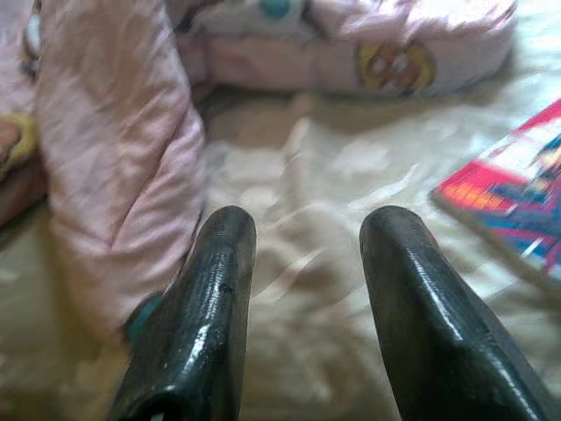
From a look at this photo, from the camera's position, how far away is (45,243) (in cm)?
27.0

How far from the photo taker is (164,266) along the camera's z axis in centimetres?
23.9

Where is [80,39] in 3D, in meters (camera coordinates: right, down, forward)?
(-0.154, -0.130, 0.264)

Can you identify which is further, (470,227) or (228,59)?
(228,59)

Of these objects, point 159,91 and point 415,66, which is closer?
point 159,91

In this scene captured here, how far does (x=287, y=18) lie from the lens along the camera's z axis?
311 mm

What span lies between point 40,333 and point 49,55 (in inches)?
8.18

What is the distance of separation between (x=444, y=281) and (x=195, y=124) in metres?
0.255

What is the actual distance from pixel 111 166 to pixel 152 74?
0.075 metres

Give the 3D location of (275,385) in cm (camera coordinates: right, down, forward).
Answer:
(-0.5, 11.7, 23.6)

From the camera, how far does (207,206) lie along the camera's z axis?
0.283m

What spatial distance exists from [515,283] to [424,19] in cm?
25.3

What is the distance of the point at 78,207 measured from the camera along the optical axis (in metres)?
0.237

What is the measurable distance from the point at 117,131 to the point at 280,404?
226 mm

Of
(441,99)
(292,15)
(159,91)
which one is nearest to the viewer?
(159,91)

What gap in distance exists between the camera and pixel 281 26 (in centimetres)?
31.4

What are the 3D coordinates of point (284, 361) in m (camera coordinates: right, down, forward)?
(0.001, 0.100, 0.234)

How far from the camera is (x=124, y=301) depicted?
8.82 inches

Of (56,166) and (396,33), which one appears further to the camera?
(396,33)

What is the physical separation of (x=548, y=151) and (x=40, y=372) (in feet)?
1.400

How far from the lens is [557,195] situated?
0.857 feet

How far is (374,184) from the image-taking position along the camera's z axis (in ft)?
0.960

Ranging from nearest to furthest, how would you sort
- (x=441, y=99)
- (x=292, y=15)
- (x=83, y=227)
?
1. (x=83, y=227)
2. (x=292, y=15)
3. (x=441, y=99)
